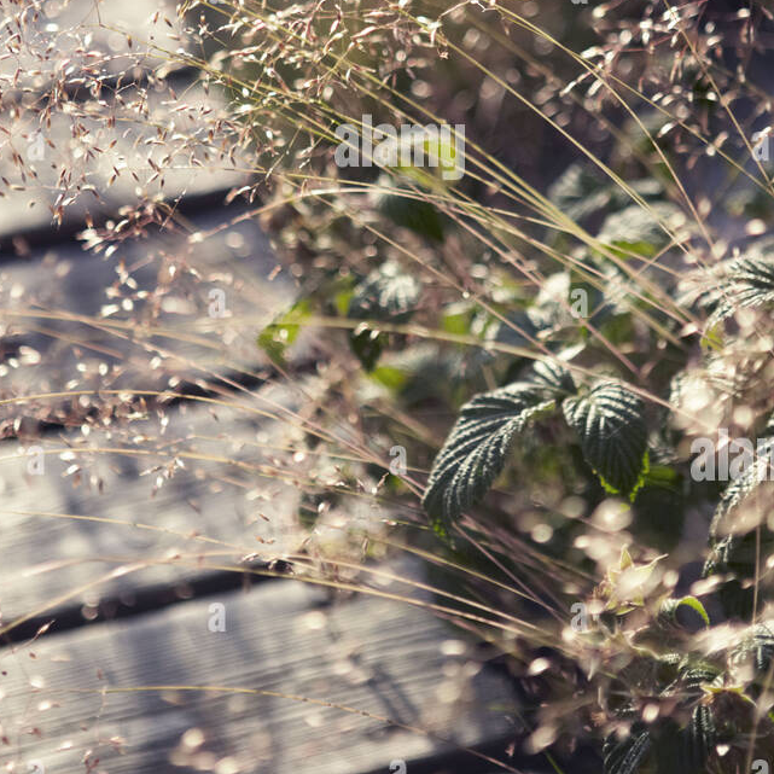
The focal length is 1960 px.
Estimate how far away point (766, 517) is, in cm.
86.0
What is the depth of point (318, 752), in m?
0.965
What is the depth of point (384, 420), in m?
1.101
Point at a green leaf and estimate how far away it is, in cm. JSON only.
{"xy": [479, 448], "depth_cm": 93.1}
